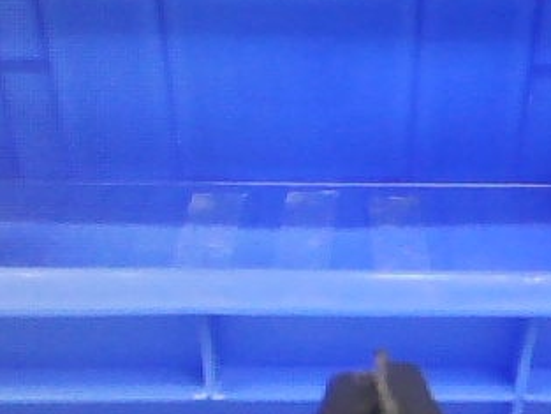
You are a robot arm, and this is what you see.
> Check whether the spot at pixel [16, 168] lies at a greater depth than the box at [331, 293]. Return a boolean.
true
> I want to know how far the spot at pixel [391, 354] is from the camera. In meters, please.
Maybe 0.177 m.
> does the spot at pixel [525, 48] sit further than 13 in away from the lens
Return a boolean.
true
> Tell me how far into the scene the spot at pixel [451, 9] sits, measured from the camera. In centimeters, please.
The depth is 43.3 cm.
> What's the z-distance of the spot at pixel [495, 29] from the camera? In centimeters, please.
Close to 43.5 cm.
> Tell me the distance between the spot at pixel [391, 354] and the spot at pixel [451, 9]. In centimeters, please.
About 29.5 cm apart.
